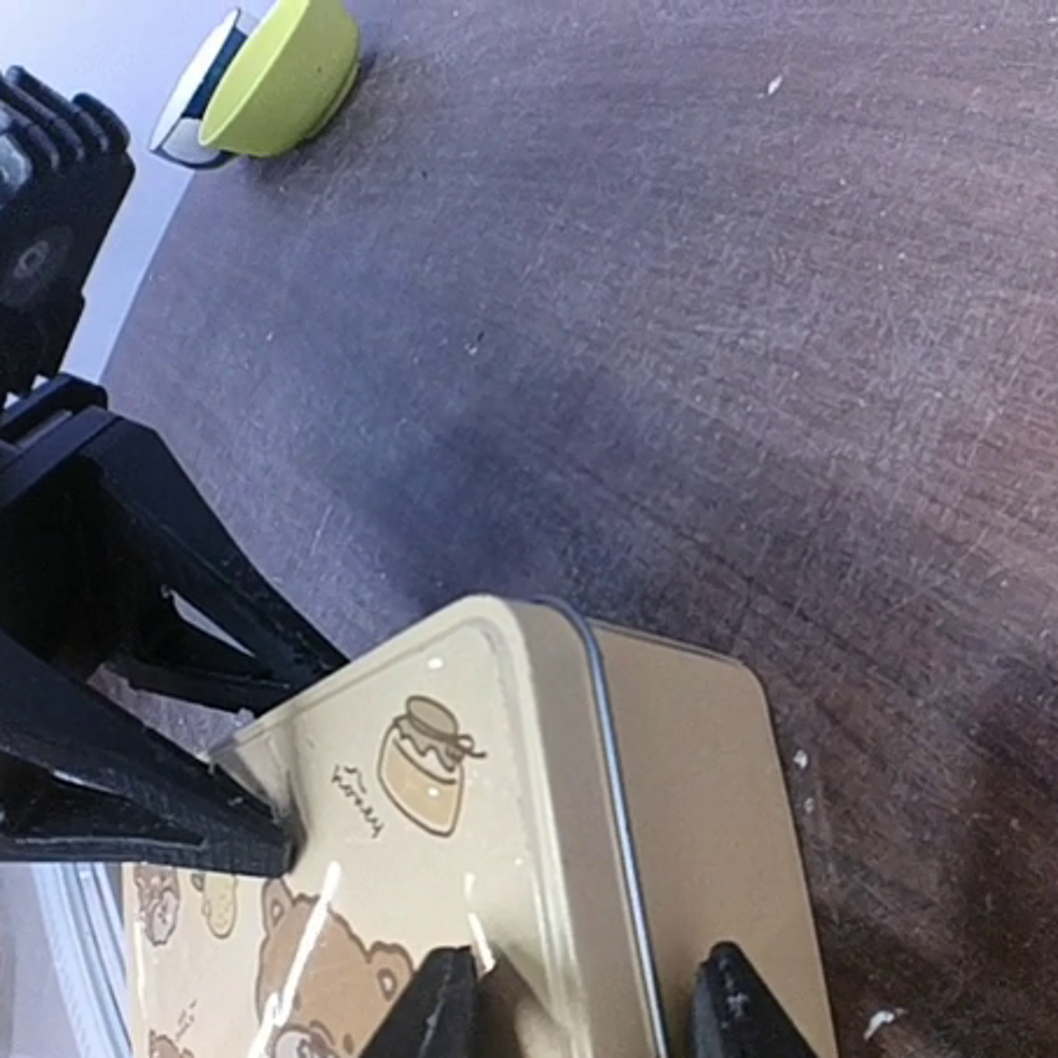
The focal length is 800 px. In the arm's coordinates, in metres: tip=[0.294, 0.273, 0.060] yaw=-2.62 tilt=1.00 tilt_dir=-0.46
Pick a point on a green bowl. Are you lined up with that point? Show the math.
Green bowl: at (283, 71)
Where the gripper would land, going straight down: (584, 979)
Gap right in the image ≈ -0.180 m
Gap up in the image ≈ 0.356 m
Image right, in the arm's axes = (cos(yaw), sin(yaw)) = (cos(-2.62), sin(-2.62)) = (-0.867, -0.498)
Image up, in the arm's axes = (-sin(yaw), cos(yaw)) = (0.498, -0.867)
Move = gap right * image right + gap up * image up = -0.180 * (-0.867, -0.498) + 0.356 * (0.498, -0.867) = (0.333, -0.219) m
Goal = tip + move = (0.294, 0.273) + (0.333, -0.219) = (0.627, 0.054) m
Length of the move = sqrt(0.333^2 + (-0.219)^2) = 0.399 m
Lined up (within 0.02 m)? 0.399 >= 0.02, so no
